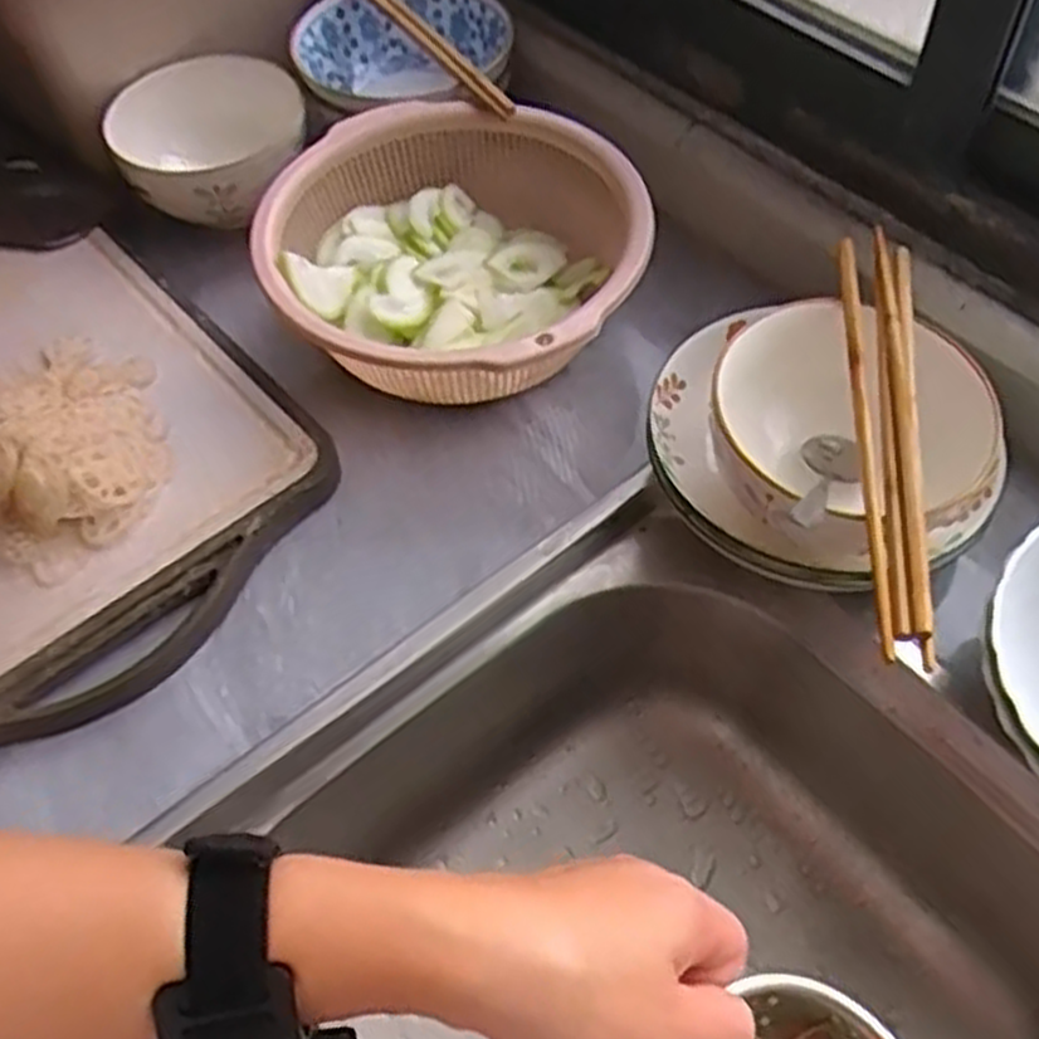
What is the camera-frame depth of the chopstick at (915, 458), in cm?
45.0
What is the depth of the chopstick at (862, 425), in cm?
45.5
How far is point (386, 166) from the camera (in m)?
0.558
